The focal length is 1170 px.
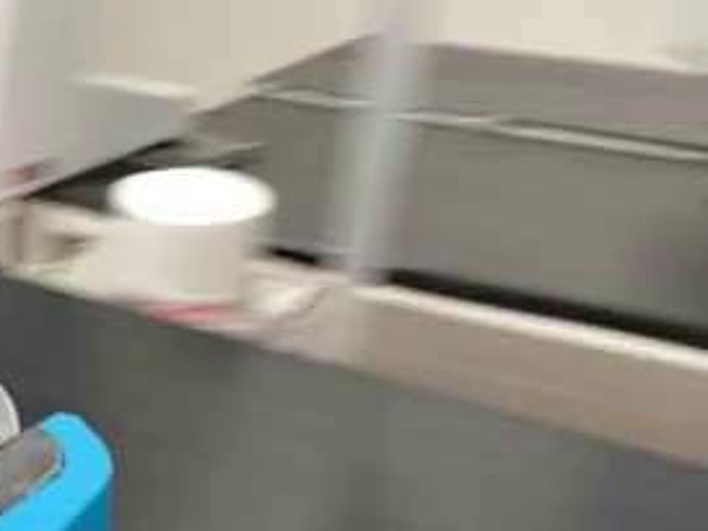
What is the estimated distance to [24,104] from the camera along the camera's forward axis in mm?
409

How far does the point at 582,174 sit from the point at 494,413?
285 millimetres

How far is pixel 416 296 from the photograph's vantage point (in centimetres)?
42.8

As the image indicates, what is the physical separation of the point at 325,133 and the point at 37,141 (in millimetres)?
204

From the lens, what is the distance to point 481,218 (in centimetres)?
49.3

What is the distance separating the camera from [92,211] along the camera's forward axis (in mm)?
436

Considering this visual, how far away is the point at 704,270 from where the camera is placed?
1.517ft

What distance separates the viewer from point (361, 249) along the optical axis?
1.108 ft

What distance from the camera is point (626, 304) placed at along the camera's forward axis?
1.364ft

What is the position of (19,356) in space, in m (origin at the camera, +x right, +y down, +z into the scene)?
(-0.090, 0.024, 0.308)

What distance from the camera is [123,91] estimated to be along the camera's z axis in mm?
465

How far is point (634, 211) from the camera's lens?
20.78 inches

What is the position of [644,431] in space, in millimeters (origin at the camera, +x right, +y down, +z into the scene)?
(97, 57, 409)

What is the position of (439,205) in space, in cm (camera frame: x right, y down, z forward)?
(3.6, -2.5, 50.7)
